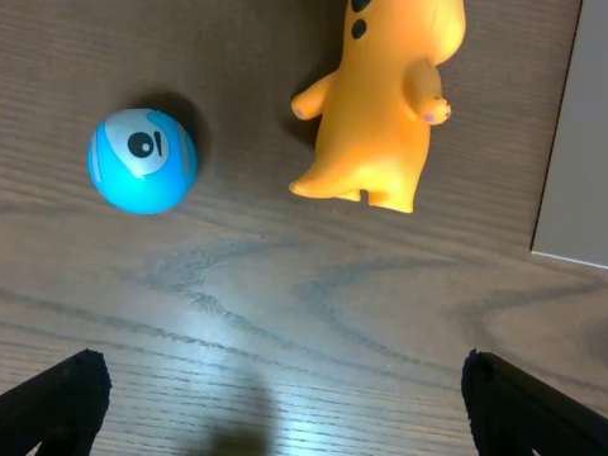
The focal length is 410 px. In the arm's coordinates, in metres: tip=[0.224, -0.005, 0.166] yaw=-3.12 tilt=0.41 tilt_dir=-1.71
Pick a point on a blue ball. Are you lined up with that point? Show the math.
Blue ball: at (142, 160)
Going straight down, the gripper lands at: (262, 265)
Error right in the picture ≈ -0.062 m
Error up in the picture ≈ 0.061 m
Picture right, in the arm's axes = (cos(yaw), sin(yaw)) = (cos(-3.12), sin(-3.12)) = (-1.000, -0.022)
Picture up, in the arm's axes = (-sin(yaw), cos(yaw)) = (0.022, -1.000)
Move = error right × picture right + error up × picture up = -0.062 × (-1.000, -0.022) + 0.061 × (0.022, -1.000) = (0.063, -0.060) m
Target = tip + move = (0.224, -0.005) + (0.063, -0.060) = (0.287, -0.065) m
Distance to move = √(0.063² + (-0.060)²) = 0.087 m
Lined up (within 0.02 m)? 0.087 ≥ 0.02, so no
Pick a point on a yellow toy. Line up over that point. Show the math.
Yellow toy: at (380, 108)
Going straight down, the gripper lands at: (262, 265)
Error right in the picture ≈ 0.058 m
Error up in the picture ≈ 0.089 m
Picture right, in the arm's axes = (cos(yaw), sin(yaw)) = (cos(-3.12), sin(-3.12)) = (-1.000, -0.022)
Picture up, in the arm's axes = (-sin(yaw), cos(yaw)) = (0.022, -1.000)
Move = error right × picture right + error up × picture up = 0.058 × (-1.000, -0.022) + 0.089 × (0.022, -1.000) = (-0.056, -0.090) m
Target = tip + move = (0.224, -0.005) + (-0.056, -0.090) = (0.168, -0.095) m
Distance to move = √((-0.056)² + (-0.090)²) = 0.106 m
Lined up to begin with (within 0.02 m)? 0.106 ≥ 0.02, so no
